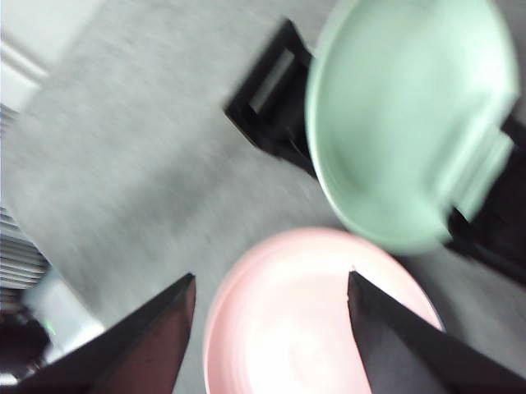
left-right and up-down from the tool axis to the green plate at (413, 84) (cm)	right: 11.2; up: 4.9
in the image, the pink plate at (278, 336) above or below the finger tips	below
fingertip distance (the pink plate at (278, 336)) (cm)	24.6
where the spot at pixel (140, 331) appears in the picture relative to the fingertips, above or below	below
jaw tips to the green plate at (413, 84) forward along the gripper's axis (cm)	19.8
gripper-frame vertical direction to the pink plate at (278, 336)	down
